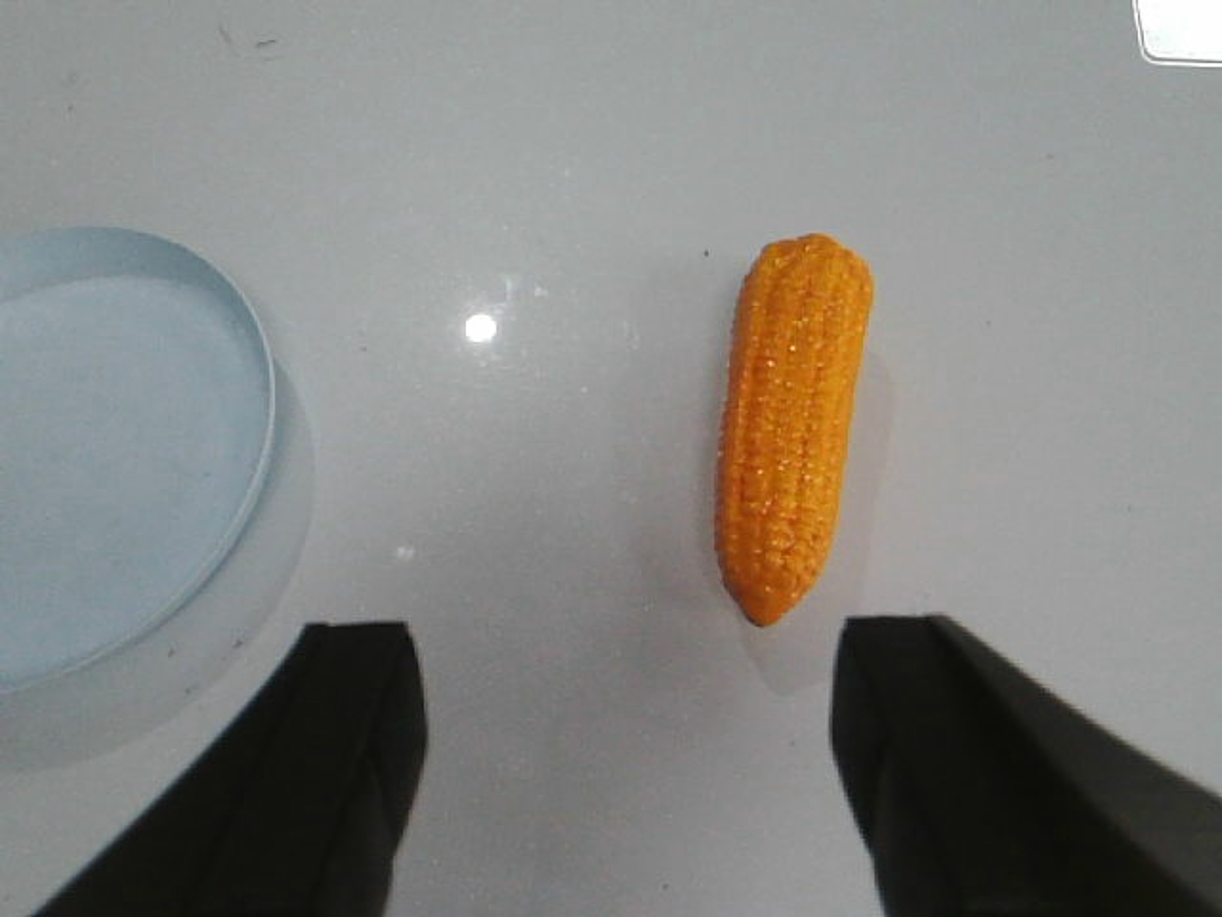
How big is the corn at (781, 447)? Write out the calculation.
Real span ≈ 13.3 cm
Edges: (754, 621), (815, 236)
Apparent span = √((815 − 754)² + (621 − 236)²) = 390 px
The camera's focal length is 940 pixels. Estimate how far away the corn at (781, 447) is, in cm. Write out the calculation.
Depth = focal length × real span / apparent span = 940 × 13.3 / 390 = 32.1 cm
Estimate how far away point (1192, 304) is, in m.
0.350
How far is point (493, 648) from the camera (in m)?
0.317
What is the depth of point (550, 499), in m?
0.337
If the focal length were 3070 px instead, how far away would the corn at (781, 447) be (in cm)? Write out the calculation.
Depth = focal length × real span / apparent span = 3070 × 13.3 / 390 = 104.7 cm
